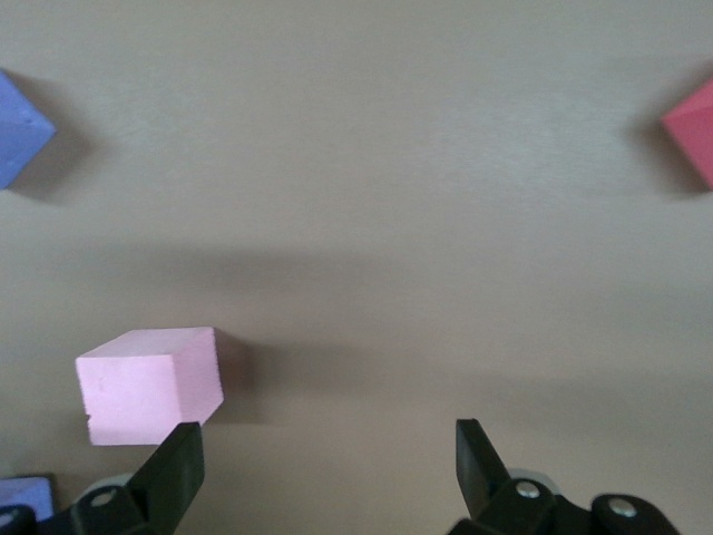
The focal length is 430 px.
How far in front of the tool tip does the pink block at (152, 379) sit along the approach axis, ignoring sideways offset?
9.4 centimeters

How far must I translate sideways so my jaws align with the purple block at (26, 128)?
20.5 centimeters to the left

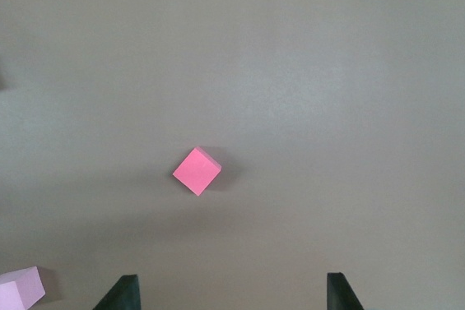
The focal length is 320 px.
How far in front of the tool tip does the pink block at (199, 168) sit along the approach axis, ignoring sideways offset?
38.6 centimeters

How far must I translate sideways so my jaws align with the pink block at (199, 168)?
8.1 centimeters to the left

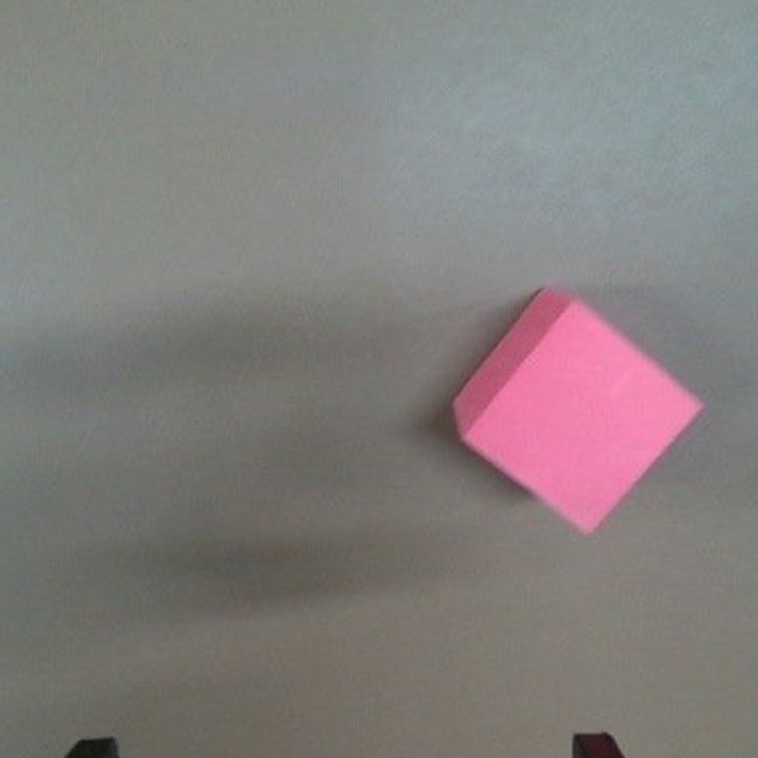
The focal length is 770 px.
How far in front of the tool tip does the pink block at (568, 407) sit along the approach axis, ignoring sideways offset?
10.3 centimeters

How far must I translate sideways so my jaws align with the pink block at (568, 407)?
6.9 centimeters to the right

